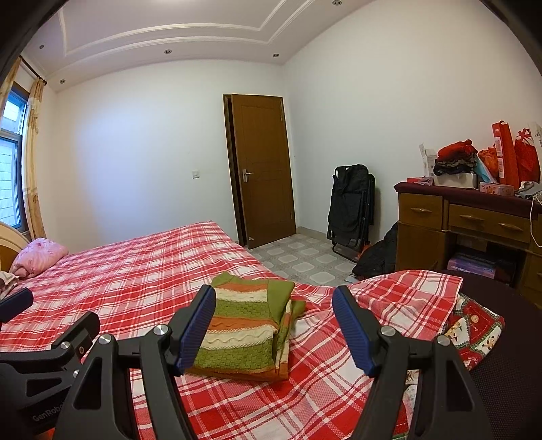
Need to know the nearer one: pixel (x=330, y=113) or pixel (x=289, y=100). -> Closer: pixel (x=330, y=113)
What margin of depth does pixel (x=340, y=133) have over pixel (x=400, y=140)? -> Pixel (x=340, y=133) is farther by 60cm.
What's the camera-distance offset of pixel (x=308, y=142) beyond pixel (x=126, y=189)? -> It's 56cm farther away.
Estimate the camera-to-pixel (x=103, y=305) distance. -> Looks like 49cm.
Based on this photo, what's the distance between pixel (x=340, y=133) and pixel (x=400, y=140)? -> Around 76cm, point to point.
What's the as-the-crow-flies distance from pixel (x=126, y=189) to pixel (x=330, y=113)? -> I'd say 252cm.
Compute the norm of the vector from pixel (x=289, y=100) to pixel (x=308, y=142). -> The distance is about 79cm.
